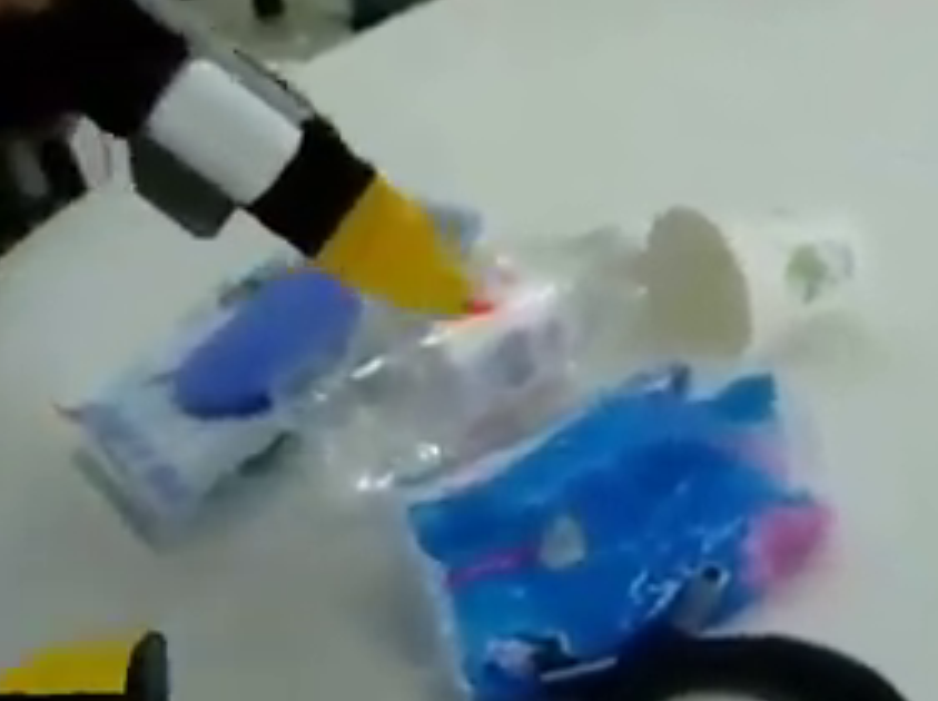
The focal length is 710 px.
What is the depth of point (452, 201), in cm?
42.7
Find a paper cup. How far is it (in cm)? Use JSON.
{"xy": [736, 282], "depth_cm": 25.2}
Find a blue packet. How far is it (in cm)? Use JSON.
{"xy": [565, 549], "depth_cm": 21.3}
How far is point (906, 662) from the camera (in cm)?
18.5
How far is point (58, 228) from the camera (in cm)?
49.2
